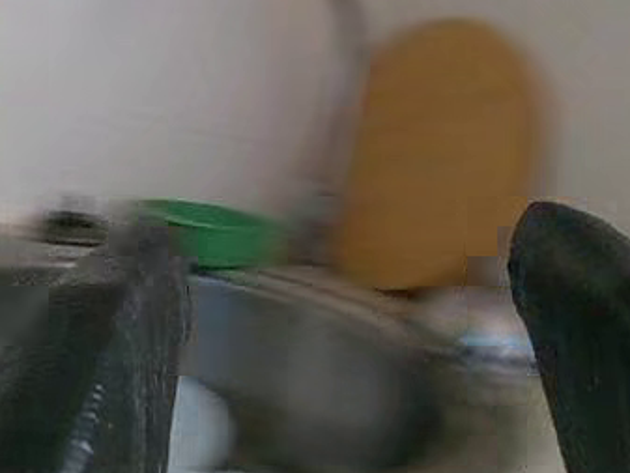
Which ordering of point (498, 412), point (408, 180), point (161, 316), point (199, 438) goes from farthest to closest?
point (408, 180), point (199, 438), point (498, 412), point (161, 316)

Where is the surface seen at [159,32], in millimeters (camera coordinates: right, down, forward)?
(-162, -213, 775)

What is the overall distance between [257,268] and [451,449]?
1.220ft

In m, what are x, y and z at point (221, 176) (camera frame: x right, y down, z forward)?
(-0.105, -0.068, 0.847)

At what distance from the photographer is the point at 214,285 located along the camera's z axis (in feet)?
2.334

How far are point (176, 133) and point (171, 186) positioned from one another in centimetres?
5.7

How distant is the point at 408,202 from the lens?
80.4 centimetres

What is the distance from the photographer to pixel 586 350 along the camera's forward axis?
8.1cm

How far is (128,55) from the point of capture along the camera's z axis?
2.507 feet

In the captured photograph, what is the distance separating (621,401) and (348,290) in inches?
27.80

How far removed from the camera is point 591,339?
0.262 feet

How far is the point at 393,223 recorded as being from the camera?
811 millimetres

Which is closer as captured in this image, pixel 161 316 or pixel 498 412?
pixel 161 316

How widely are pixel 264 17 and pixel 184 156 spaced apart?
0.179m

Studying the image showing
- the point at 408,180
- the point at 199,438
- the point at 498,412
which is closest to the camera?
the point at 498,412

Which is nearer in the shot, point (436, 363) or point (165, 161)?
point (436, 363)

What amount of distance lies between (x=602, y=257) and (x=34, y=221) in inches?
28.25

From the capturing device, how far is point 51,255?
66.4 centimetres

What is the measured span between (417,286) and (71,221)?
0.354m

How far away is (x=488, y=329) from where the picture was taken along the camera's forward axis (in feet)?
2.020

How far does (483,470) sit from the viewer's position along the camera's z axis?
0.422 m

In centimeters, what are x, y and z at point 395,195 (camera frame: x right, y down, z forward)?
(8.5, -4.5, 81.4)

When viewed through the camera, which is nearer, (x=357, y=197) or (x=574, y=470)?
(x=574, y=470)
